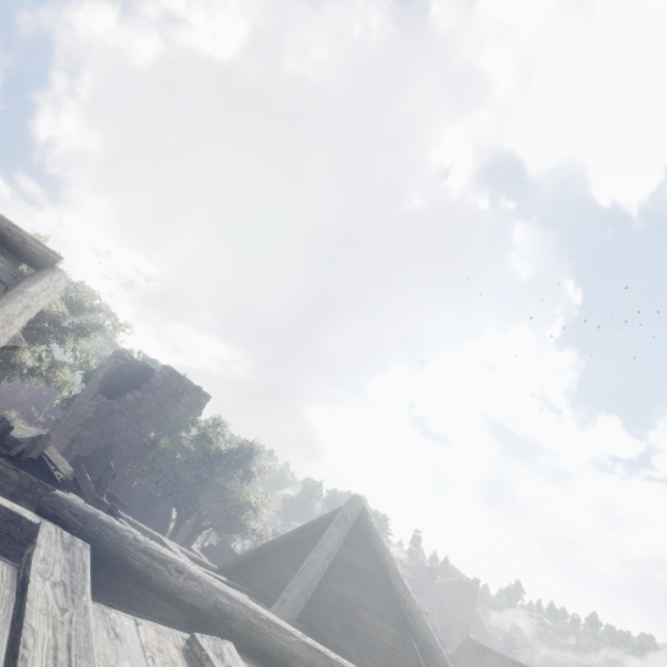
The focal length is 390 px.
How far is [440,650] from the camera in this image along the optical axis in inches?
306

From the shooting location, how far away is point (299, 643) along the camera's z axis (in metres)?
4.26

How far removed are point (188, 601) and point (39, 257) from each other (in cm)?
571

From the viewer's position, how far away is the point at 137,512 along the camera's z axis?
24.3 metres

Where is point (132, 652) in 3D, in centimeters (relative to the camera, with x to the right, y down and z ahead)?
(-144, 226, 281)

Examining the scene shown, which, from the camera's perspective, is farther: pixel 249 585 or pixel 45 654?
pixel 249 585

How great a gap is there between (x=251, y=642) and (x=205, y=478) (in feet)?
55.5

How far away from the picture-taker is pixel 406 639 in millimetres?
8282

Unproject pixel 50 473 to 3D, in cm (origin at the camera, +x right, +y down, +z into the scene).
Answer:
(-627, 308, 848)

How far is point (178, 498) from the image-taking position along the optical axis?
19.4 meters

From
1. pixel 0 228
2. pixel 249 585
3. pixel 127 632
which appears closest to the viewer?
pixel 127 632

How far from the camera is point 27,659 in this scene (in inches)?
80.7

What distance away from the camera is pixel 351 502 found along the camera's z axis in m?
10.6

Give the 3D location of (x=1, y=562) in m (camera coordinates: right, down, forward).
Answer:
(-2.29, 1.58, 2.66)

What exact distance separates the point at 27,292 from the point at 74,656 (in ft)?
15.4

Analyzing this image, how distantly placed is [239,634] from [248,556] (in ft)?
28.8

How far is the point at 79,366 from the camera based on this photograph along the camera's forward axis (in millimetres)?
31401

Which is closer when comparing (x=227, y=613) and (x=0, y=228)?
(x=227, y=613)

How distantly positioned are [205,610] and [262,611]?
2.10 feet

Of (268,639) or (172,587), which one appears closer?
(268,639)

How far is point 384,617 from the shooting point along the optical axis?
347 inches

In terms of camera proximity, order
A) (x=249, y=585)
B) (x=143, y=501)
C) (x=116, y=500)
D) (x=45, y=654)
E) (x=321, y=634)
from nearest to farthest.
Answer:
(x=45, y=654) → (x=321, y=634) → (x=249, y=585) → (x=116, y=500) → (x=143, y=501)

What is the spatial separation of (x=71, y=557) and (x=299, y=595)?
17.8 feet
